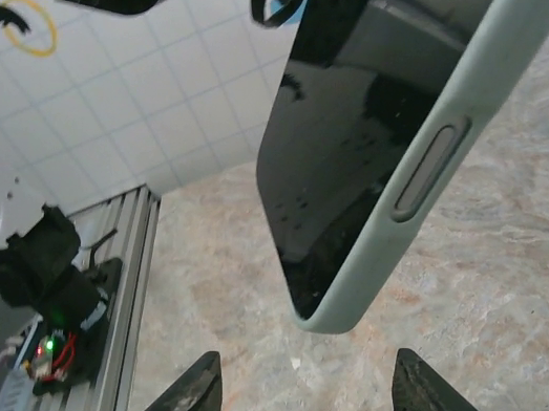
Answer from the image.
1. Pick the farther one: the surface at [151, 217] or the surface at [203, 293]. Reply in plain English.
That would be the surface at [151, 217].
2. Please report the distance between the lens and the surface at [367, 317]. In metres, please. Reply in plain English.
It's about 0.364 m away.
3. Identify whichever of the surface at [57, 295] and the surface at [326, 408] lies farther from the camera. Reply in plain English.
The surface at [57, 295] is the more distant one.
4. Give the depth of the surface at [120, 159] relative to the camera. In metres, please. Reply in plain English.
Roughly 0.744 m from the viewpoint.
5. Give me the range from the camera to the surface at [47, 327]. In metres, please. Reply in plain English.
Approximately 0.472 m.
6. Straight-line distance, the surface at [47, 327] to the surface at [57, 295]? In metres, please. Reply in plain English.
About 0.052 m apart.
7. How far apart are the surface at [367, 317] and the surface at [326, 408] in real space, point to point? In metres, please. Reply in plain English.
Around 0.090 m.
